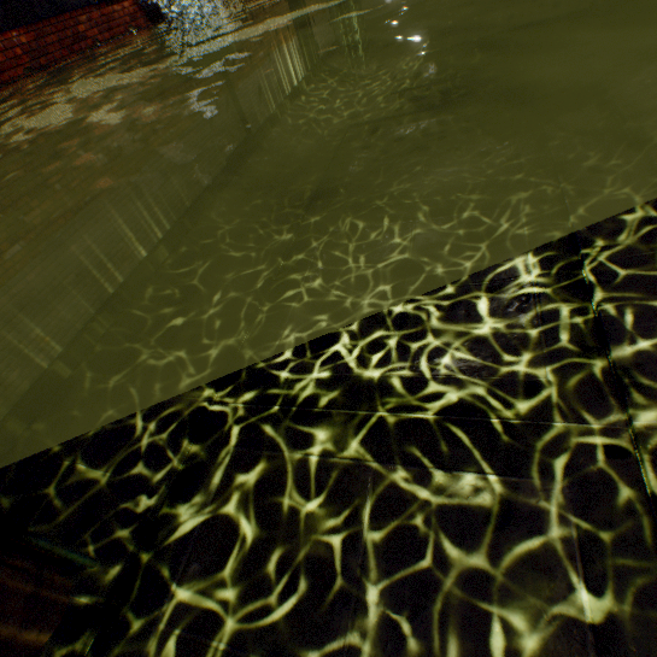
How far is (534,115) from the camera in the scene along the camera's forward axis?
909 centimetres

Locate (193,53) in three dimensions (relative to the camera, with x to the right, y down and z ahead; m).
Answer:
(-3.23, -6.57, 9.25)

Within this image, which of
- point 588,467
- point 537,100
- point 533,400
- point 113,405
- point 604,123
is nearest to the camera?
point 588,467

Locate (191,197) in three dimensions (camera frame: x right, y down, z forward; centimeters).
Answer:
(-312, -298, 877)

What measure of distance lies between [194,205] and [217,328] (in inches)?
143

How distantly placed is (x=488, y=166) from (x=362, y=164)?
329 cm

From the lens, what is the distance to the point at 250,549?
418cm

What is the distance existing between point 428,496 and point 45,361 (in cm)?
569

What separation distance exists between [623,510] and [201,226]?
836 centimetres

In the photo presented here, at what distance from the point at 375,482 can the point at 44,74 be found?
7.50m

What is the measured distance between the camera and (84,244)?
6377 mm

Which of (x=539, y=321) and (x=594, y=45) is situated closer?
(x=539, y=321)

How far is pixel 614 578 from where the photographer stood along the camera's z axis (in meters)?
3.06

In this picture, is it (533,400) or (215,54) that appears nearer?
(533,400)

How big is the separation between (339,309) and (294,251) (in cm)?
206

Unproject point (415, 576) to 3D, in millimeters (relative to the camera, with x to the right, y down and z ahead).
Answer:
(812, 2318, 3592)

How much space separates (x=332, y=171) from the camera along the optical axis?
33.3 feet

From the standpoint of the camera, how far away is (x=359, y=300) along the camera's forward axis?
6.54 meters

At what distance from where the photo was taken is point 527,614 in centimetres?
317

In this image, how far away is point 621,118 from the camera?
7216 millimetres

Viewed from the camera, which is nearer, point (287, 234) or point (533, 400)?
point (533, 400)

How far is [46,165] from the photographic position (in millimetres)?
5835

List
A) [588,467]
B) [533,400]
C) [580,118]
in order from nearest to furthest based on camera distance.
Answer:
[588,467]
[533,400]
[580,118]
